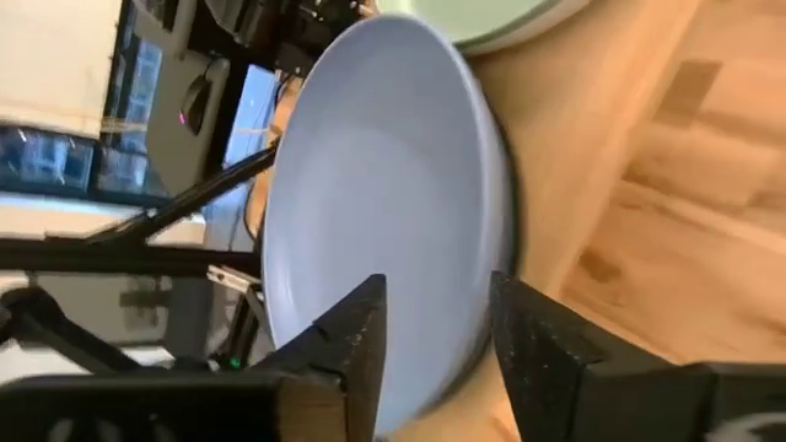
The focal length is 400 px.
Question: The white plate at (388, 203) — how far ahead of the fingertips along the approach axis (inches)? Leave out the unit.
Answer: 4.2

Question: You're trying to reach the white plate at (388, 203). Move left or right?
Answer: left

